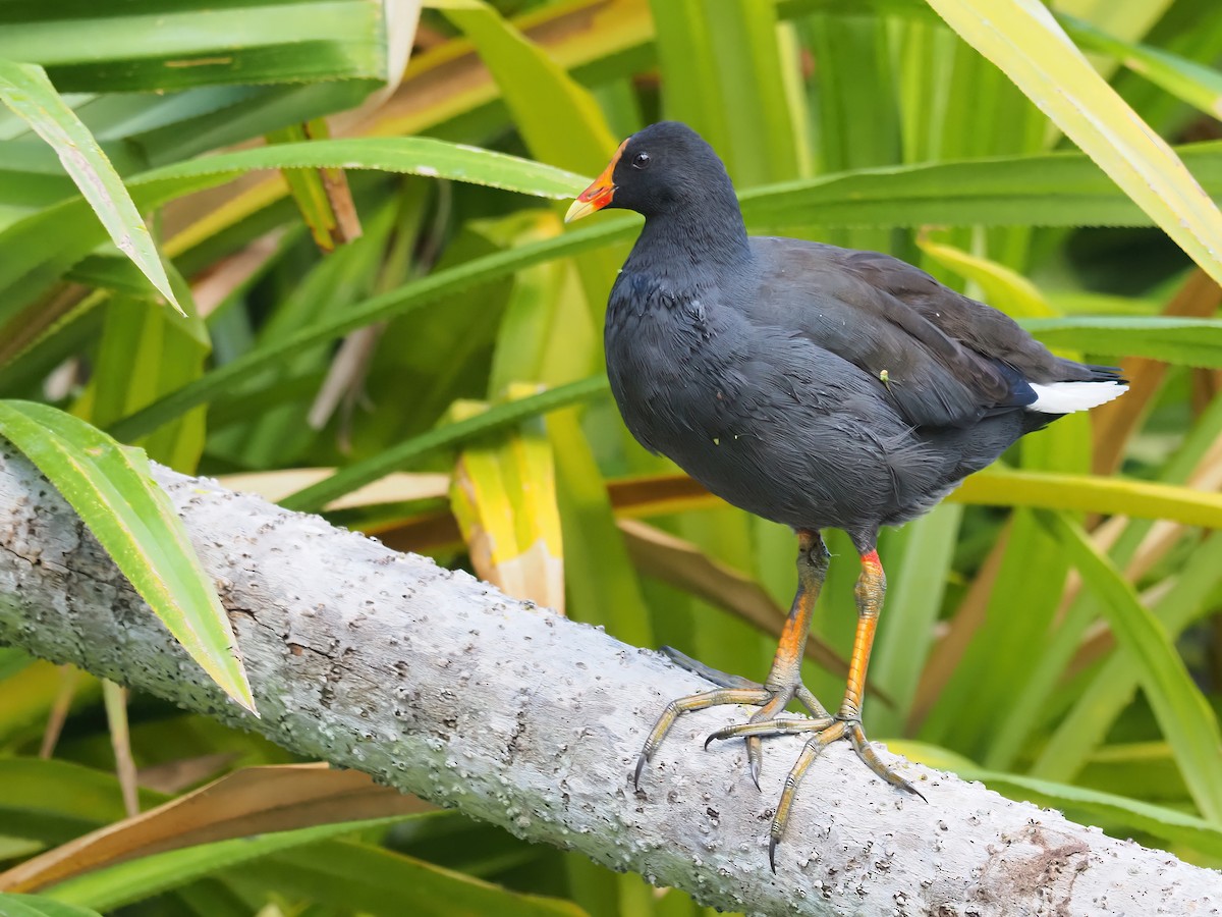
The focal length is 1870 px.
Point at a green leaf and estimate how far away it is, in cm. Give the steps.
Location: (362, 318)
Endpoints: (112, 430), (621, 220)
Size in pixels = √((621 - 112)² + (430 - 220)²) = 551 px
True size ≈ 27.0 cm
Distance from the camera = focal length × true size / size in pixels = 1870 × 27.0 / 551 = 91.6 cm
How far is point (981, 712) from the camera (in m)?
1.13
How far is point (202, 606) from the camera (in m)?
0.69
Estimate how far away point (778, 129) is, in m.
1.07
